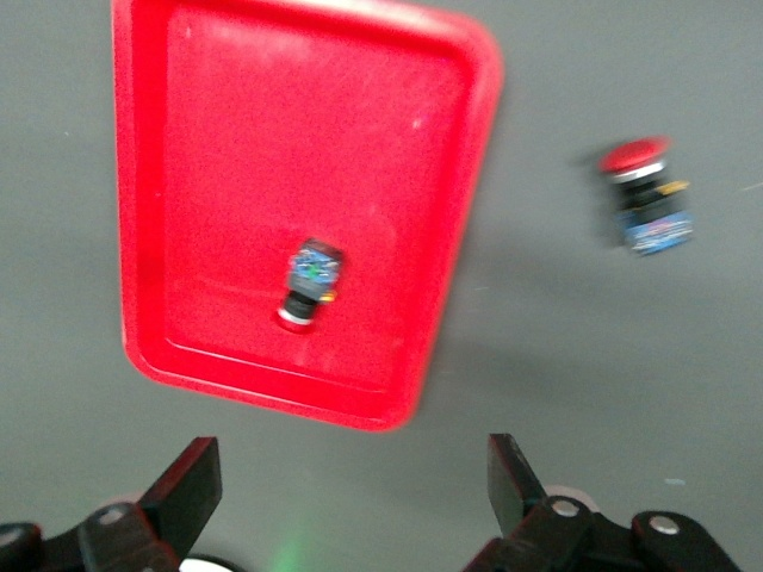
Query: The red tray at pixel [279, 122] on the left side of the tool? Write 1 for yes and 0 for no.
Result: 1
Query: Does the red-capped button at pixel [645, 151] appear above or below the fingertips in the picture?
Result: above
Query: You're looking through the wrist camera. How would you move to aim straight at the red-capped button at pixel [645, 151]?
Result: right by 186 mm, up by 143 mm
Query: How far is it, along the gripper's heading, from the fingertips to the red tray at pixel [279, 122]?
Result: 202 mm
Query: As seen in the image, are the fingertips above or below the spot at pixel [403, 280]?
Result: below
